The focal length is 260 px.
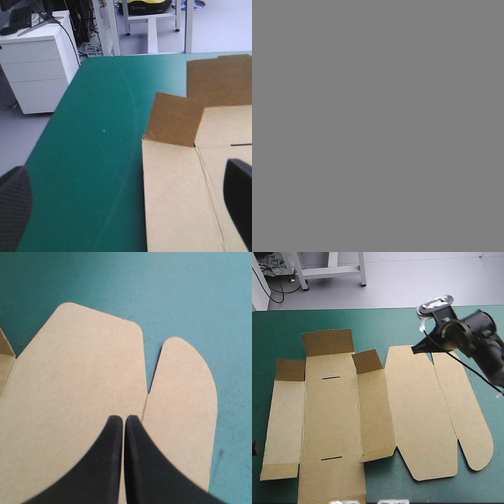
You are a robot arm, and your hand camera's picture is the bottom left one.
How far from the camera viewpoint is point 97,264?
39.9 centimetres

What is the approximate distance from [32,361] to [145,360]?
0.513 feet

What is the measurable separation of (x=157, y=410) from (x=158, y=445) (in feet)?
0.151

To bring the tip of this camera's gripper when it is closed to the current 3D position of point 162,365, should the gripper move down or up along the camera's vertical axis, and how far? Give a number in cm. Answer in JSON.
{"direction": "up", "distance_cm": 4.5}

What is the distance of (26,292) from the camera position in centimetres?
37.1

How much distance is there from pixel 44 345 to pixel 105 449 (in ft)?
0.976

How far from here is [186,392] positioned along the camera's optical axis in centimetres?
37.2

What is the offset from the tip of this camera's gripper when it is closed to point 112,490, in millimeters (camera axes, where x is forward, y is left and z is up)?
(-58, 2, -2)

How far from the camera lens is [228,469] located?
1.160ft

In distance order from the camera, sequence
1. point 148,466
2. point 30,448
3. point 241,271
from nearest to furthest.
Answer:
point 148,466 < point 30,448 < point 241,271

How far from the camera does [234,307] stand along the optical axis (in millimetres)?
416

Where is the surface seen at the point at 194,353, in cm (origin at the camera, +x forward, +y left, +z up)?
(38.8, -10.2, 3.7)

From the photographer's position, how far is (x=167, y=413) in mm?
361

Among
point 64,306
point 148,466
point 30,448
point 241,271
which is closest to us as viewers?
point 148,466

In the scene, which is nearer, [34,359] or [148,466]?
[148,466]

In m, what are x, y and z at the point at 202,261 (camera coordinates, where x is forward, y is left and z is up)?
(0.428, -0.128, 0.193)

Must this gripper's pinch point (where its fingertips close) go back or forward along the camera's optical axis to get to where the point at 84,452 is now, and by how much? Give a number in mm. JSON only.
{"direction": "forward", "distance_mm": 209}

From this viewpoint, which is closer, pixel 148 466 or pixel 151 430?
pixel 148 466

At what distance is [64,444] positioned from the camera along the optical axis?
33.2 cm

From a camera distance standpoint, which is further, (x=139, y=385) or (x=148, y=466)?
(x=139, y=385)

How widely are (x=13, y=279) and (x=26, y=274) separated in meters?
0.018

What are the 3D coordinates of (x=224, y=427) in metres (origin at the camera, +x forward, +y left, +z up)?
(0.367, -0.136, -0.067)

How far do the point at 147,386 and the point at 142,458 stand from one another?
28.4 cm

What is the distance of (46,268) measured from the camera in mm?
384

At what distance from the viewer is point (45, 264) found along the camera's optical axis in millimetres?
386

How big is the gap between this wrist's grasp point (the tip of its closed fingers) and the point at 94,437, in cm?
22.4

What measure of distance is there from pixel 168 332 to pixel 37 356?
0.193m
